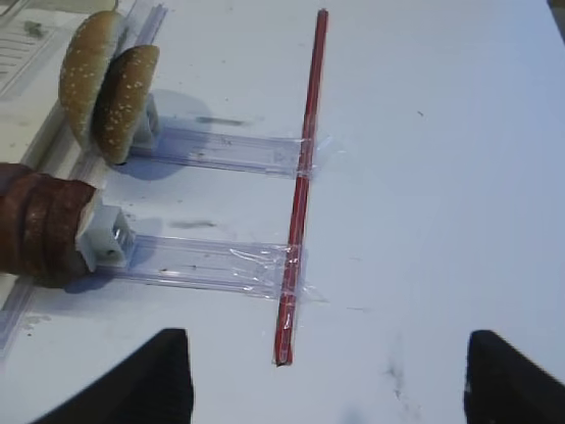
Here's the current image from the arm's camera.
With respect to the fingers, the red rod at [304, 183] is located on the left.
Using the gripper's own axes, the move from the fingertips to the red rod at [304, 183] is 1.8 cm left, 3.6 cm down and 27.9 cm forward.
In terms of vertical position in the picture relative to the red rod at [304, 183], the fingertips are further down.
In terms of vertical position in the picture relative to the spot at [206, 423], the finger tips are further up.
